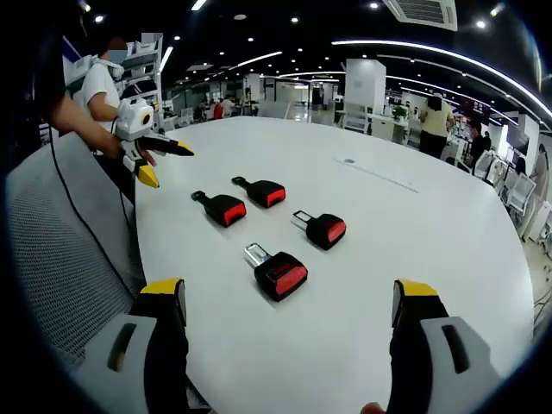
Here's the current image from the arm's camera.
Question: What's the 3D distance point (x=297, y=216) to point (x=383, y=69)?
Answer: 568.7 centimetres

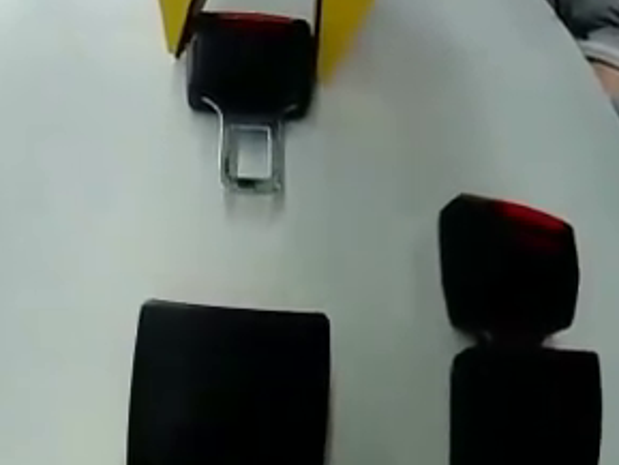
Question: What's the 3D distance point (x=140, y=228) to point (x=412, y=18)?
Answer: 20.1 centimetres

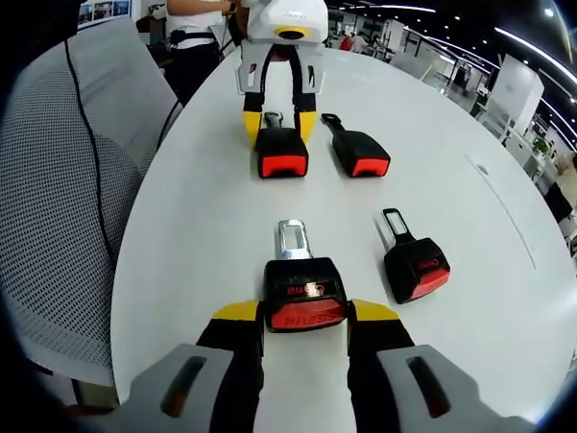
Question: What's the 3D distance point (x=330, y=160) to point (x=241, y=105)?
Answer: 22.1 centimetres

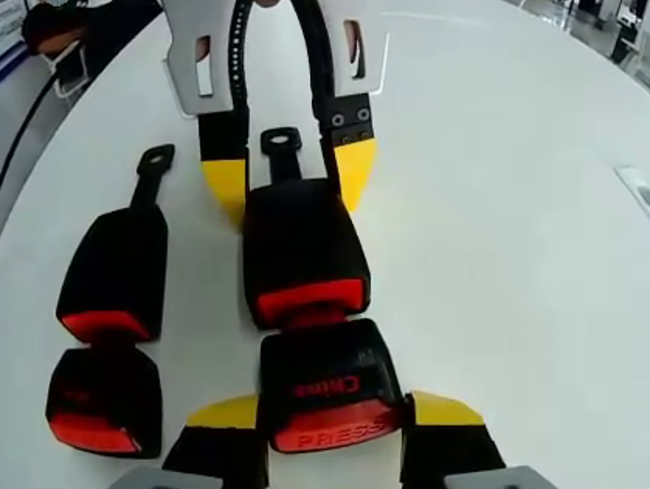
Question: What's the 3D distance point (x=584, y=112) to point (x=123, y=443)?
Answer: 52.4 centimetres

